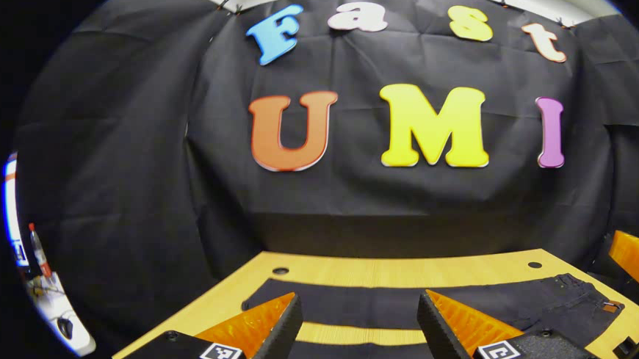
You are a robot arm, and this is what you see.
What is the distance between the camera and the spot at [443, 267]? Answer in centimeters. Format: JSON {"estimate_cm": 56.6}
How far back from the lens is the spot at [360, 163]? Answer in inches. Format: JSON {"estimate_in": 26.6}
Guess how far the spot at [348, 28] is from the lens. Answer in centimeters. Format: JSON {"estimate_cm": 70.5}
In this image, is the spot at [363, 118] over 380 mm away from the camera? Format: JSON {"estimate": true}
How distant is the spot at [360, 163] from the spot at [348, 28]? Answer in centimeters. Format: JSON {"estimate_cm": 58.9}
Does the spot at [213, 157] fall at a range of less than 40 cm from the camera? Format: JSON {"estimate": false}
